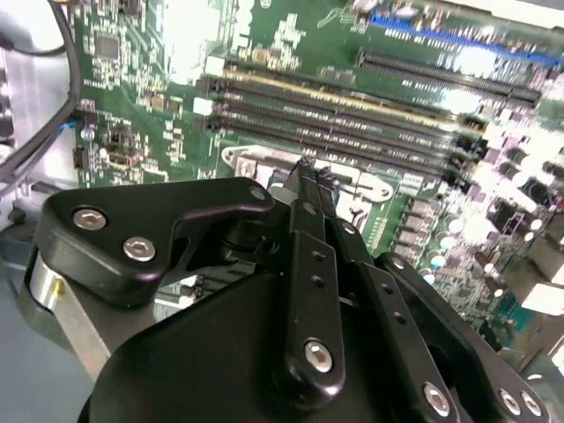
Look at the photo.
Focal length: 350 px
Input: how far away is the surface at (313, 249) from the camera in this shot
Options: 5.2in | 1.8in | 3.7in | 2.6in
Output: 3.7in
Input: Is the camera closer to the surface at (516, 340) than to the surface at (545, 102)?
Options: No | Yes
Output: No
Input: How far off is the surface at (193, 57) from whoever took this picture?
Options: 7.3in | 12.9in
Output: 7.3in
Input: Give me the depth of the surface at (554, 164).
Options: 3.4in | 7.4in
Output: 7.4in
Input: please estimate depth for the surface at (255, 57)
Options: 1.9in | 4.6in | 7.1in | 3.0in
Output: 7.1in
